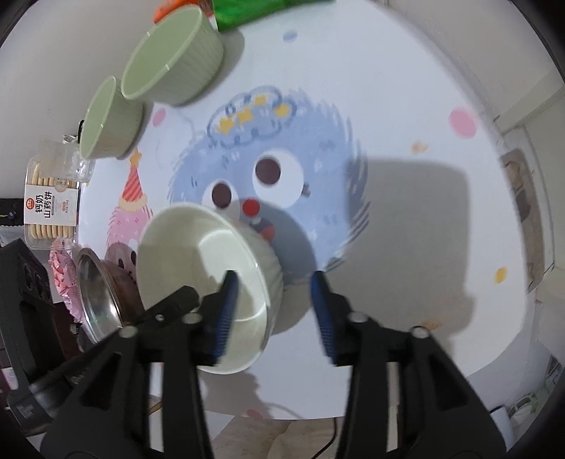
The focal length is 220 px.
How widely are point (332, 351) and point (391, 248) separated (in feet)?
0.270

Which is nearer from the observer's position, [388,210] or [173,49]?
[388,210]

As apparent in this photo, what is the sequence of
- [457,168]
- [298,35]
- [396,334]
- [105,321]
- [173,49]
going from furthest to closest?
1. [105,321]
2. [173,49]
3. [298,35]
4. [457,168]
5. [396,334]

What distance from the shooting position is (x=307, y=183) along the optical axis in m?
0.144

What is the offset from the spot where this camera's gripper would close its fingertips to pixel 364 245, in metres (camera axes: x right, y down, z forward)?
(0.057, -0.022, 0.001)

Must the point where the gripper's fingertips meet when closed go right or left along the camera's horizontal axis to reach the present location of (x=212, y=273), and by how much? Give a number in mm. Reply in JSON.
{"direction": "left", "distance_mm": 52}

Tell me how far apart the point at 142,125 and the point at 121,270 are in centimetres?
18.2

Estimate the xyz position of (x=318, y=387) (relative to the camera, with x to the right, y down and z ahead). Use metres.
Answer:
(0.038, 0.142, 0.144)

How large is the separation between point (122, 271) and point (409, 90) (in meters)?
0.337

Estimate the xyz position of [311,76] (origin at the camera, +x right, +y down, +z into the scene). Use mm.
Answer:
(29, -112, 138)

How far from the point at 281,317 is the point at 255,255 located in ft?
0.230

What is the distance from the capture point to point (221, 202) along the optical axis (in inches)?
6.73

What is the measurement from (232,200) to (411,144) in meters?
0.136

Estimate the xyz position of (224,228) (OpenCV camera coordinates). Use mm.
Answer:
(-37, 4, 162)

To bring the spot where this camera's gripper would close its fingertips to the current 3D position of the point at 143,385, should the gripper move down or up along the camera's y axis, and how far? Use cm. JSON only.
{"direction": "down", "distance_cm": 1.9}

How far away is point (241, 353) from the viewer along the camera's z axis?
12.3cm

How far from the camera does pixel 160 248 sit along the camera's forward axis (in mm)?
146

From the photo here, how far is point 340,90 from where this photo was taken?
0.130 metres

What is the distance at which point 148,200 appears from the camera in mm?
210

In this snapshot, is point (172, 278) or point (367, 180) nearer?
point (367, 180)

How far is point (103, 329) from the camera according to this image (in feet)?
0.765

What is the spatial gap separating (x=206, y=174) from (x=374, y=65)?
165mm

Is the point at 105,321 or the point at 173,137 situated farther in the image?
the point at 105,321

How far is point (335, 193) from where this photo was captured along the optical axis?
0.136 metres

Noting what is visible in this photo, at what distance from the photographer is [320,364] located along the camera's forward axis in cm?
14.3

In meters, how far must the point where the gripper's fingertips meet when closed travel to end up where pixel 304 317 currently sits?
0.043

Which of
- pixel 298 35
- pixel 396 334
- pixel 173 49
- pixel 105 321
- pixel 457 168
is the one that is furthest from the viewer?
pixel 105 321
